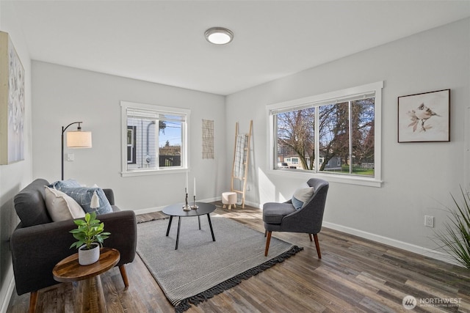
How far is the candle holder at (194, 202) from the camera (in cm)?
309.6
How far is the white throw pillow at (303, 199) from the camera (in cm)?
272.7
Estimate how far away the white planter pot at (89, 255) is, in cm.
156.1
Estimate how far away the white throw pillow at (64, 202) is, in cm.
188.6
